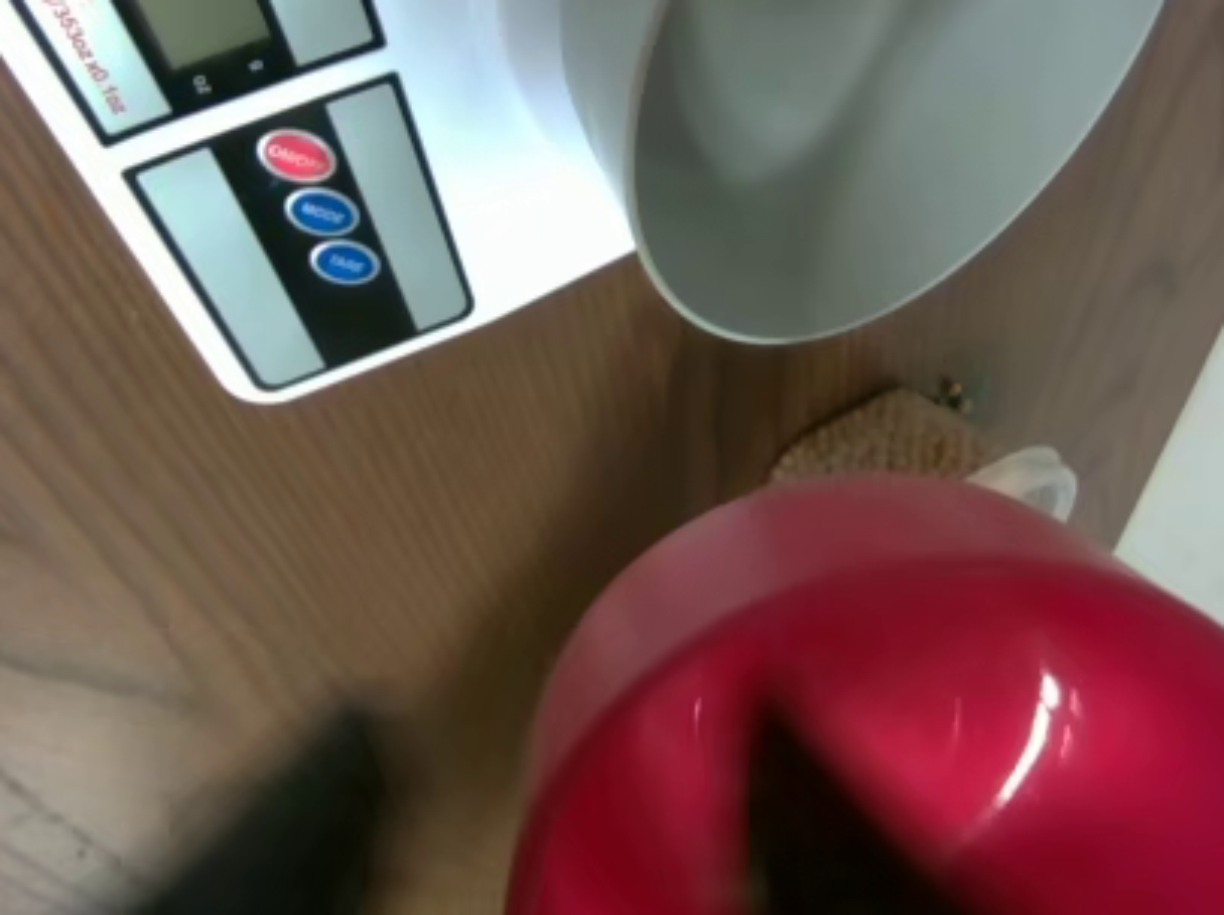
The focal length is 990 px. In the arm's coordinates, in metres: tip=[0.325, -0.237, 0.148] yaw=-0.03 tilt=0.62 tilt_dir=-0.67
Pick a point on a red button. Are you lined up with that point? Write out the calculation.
Red button: at (297, 155)
Spot straight below the gripper: (185, 98)
Offset right in the image ≈ 0.018 m
Offset up in the image ≈ -0.016 m
Image right, in the arm's axes = (cos(yaw), sin(yaw)) = (cos(-0.03), sin(-0.03)) = (1.000, -0.030)
Image up, in the arm's axes = (-sin(yaw), cos(yaw)) = (0.030, 1.000)
Move = offset right · image right + offset up · image up = 0.018 · (1.000, -0.030) + (-0.016) · (0.030, 1.000) = (0.018, -0.017) m
Goal = tip + move = (0.325, -0.237) + (0.018, -0.017) = (0.343, -0.254) m
Length of the move = √(0.018² + (-0.017)²) = 0.025 m
Lined up (within 0.02 m)? 0.025 ≥ 0.02, so no
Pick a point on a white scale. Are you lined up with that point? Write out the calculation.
White scale: at (412, 73)
Spot straight below the gripper: (185, 98)
Offset right in the image ≈ 0.042 m
Offset up in the image ≈ -0.004 m
Image right, in the arm's axes = (cos(yaw), sin(yaw)) = (cos(-0.03), sin(-0.03)) = (1.000, -0.030)
Image up, in the arm's axes = (-sin(yaw), cos(yaw)) = (0.030, 1.000)
Move = offset right · image right + offset up · image up = 0.042 · (1.000, -0.030) + (-0.004) · (0.030, 1.000) = (0.042, -0.005) m
Goal = tip + move = (0.325, -0.237) + (0.042, -0.005) = (0.367, -0.242) m
Length of the move = √(0.042² + (-0.005)²) = 0.042 m
Lined up (within 0.02 m)? 0.042 ≥ 0.02, so no
